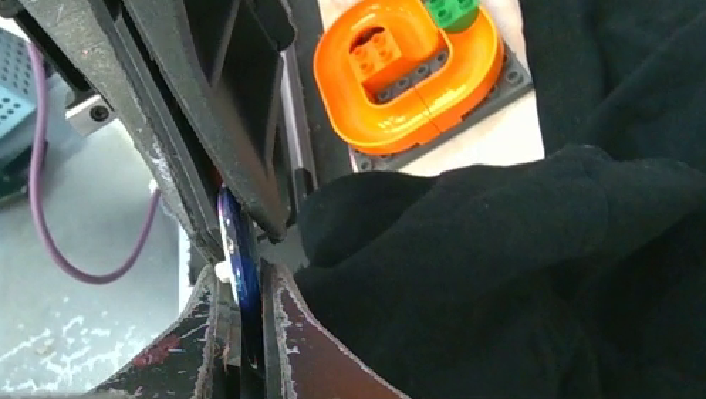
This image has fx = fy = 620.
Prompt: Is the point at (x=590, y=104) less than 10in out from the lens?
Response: No

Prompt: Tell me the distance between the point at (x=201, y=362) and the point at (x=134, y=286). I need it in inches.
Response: Straight line: 18.4in.

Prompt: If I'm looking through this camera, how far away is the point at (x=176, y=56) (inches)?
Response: Approximately 5.1in.

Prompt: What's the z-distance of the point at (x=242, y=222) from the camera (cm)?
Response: I'd say 12.8cm.

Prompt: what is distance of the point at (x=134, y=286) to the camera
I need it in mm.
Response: Estimated at 517mm.

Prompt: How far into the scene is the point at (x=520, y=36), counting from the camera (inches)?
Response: It's about 17.0in away.

